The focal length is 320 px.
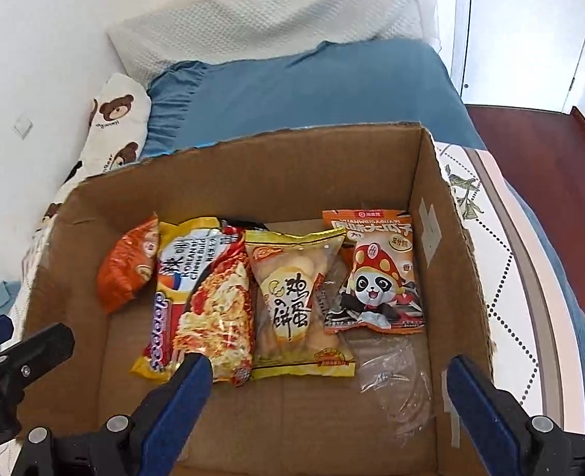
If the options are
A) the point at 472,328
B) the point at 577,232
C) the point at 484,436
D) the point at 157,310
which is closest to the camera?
the point at 484,436

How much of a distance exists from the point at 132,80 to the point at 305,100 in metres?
0.877

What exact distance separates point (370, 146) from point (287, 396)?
0.676ft

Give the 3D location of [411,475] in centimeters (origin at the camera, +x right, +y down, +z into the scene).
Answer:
(8.0, 16.8, 16.8)

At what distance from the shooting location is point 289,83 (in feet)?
3.768

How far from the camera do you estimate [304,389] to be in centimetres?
22.8

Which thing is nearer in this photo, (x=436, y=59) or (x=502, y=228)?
(x=502, y=228)

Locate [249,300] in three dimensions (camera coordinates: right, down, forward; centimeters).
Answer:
(-3.7, 5.2, 26.6)

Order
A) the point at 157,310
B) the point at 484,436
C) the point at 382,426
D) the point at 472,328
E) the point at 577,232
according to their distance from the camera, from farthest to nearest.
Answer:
the point at 577,232
the point at 157,310
the point at 382,426
the point at 472,328
the point at 484,436

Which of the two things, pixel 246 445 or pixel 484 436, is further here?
pixel 246 445

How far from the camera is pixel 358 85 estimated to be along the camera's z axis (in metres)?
1.047

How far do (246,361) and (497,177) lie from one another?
33.0 centimetres

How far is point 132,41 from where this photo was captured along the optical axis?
125.7 centimetres

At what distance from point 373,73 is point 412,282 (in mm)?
1080

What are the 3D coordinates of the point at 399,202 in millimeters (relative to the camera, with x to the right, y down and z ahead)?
(97, -34, 281)

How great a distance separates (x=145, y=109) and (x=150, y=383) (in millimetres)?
1306

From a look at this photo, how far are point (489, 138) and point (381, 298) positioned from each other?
1568mm

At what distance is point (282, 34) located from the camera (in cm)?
124.8

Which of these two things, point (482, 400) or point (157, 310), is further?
point (157, 310)

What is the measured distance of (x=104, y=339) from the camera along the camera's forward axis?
0.291 meters

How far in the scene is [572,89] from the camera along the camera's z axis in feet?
4.025

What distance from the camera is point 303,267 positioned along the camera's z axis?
0.826 ft

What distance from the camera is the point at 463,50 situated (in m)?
1.285
